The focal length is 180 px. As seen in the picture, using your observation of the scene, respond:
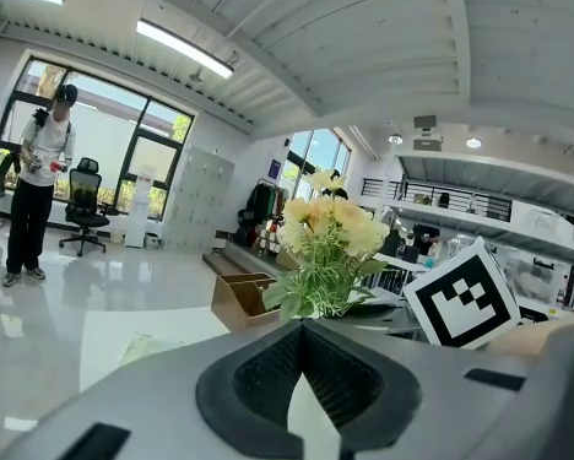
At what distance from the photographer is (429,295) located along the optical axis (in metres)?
0.104

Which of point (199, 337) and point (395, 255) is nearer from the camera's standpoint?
point (199, 337)

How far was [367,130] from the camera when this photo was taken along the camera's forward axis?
5.669 m

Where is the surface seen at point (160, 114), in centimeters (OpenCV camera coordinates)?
(-235.7, -211.4, 272.9)

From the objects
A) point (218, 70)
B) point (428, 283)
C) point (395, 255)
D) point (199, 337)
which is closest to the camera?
point (428, 283)

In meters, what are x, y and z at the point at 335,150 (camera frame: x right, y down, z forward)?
(1.682, -2.815, 6.059)

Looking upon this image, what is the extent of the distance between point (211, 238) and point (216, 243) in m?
0.428

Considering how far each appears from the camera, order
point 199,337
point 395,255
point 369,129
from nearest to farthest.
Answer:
point 199,337 → point 395,255 → point 369,129

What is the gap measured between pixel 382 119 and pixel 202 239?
3367 mm

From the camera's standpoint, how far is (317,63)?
1.640 metres

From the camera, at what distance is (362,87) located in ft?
5.897

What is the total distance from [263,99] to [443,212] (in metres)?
3.013

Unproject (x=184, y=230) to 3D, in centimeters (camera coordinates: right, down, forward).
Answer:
(-175.7, -0.1, 296.8)

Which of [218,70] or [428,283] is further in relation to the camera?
[218,70]

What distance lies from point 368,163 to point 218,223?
21.125 ft

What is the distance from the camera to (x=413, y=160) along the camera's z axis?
1.265 meters

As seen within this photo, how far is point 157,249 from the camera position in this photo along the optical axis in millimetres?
2778

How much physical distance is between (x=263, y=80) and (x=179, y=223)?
2574 mm

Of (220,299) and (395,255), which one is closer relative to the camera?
(220,299)

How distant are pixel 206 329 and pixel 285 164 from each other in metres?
4.812

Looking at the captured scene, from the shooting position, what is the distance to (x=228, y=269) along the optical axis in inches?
104.73

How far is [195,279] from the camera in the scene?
2320 mm

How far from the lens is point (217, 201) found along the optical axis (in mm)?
3247
